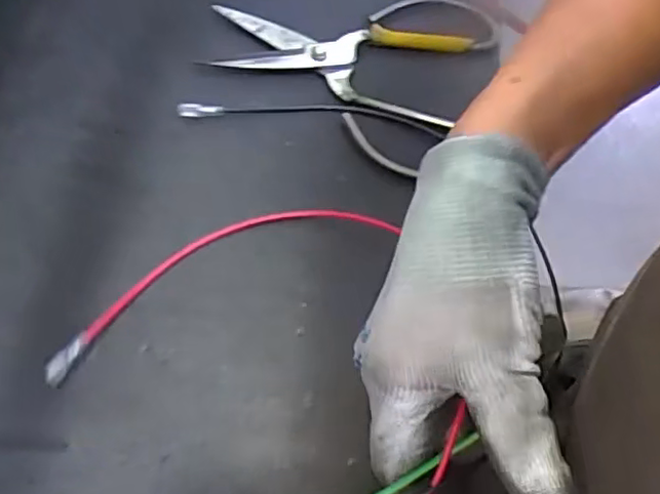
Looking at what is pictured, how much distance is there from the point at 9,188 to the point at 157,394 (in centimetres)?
15.6

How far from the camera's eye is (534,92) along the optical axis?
266 millimetres

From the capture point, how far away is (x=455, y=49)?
43.8cm

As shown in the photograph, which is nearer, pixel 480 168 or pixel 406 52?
pixel 480 168

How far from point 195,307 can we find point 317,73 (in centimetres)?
17.2

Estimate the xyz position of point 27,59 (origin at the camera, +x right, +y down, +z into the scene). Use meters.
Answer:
(-0.194, -0.121, 0.443)

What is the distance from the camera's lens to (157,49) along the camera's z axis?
17.58 inches

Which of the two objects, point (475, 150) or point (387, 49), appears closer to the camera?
point (475, 150)

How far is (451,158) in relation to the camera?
0.25 meters

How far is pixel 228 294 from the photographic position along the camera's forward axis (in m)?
0.37

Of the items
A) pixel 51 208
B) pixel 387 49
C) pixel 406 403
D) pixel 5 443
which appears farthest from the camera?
pixel 387 49

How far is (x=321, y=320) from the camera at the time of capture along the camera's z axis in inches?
14.06

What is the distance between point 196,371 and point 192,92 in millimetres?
178

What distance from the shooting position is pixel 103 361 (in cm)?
34.9

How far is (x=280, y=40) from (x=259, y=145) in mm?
81

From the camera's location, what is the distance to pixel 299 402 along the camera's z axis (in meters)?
0.34

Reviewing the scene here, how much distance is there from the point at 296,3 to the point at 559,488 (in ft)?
1.24

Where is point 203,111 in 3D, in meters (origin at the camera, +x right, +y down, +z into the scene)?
(-0.077, -0.084, 0.415)

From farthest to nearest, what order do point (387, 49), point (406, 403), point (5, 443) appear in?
point (387, 49) → point (5, 443) → point (406, 403)

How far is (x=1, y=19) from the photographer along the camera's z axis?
1.519ft

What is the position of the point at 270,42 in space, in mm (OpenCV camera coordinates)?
(-39, -137, 442)

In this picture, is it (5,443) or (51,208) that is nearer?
(5,443)

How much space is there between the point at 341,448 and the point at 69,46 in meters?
0.32
